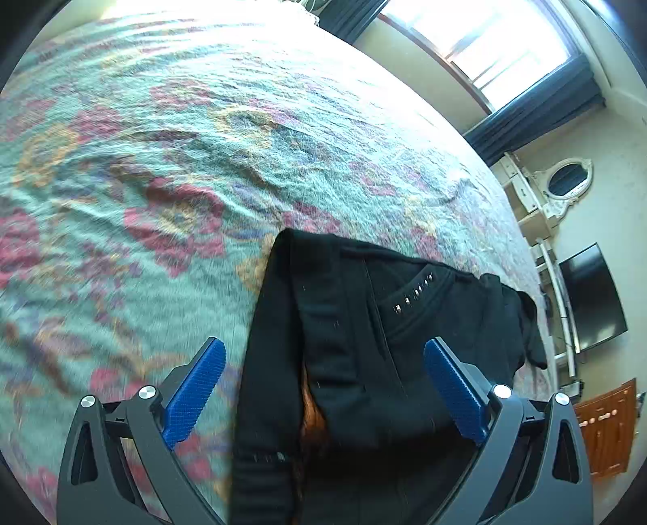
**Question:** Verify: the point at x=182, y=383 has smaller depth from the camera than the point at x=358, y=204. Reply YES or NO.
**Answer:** YES.

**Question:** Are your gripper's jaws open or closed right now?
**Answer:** They are open, with a gap between the two blue pads.

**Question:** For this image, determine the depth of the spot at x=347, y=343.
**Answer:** It's roughly 16.2cm from the lens.

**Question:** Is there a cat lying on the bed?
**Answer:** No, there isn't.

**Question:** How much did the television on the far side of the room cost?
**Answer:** I can't tell its price from the photo.

